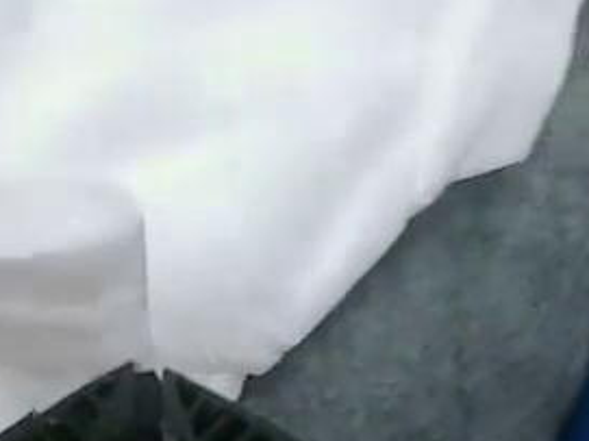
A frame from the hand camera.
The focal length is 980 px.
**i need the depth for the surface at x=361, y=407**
193 mm

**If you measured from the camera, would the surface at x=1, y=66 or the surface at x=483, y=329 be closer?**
the surface at x=1, y=66

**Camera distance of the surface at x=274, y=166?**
176 mm

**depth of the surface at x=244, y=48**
182 mm

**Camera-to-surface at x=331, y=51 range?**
186 mm

